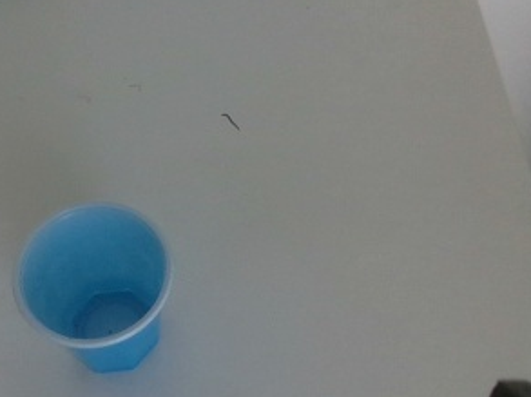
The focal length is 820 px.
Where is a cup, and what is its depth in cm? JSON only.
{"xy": [91, 287], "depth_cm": 43.6}
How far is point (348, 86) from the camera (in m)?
0.516
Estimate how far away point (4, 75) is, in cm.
53.3
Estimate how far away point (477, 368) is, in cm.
42.5
